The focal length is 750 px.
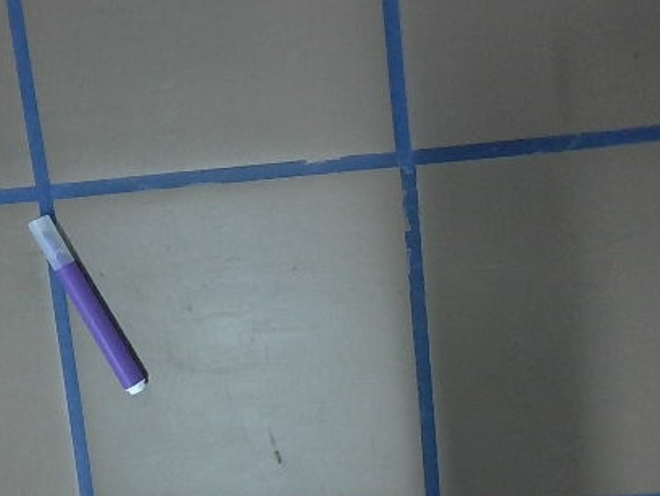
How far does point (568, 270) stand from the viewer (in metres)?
0.48

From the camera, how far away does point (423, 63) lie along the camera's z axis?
46.5 cm

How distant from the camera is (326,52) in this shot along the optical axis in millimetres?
467

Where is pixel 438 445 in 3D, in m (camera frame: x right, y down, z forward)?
(0.072, 0.131, 0.496)

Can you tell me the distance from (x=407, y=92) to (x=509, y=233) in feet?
0.36

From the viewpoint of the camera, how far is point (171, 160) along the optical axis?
48.0cm

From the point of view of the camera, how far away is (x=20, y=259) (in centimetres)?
49.3

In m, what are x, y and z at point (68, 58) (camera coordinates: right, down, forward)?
(-0.167, -0.120, 0.474)

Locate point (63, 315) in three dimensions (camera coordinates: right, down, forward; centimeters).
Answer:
(-18.0, 4.6, 49.6)

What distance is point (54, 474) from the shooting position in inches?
20.14

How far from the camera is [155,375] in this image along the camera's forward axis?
19.65 inches

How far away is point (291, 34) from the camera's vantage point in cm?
46.6

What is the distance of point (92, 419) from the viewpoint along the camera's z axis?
50.5cm

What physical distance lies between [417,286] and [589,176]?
0.410 ft

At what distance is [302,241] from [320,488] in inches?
6.70

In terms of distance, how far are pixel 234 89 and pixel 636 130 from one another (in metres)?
0.25

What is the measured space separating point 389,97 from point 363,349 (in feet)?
0.53

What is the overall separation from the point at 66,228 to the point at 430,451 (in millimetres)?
283
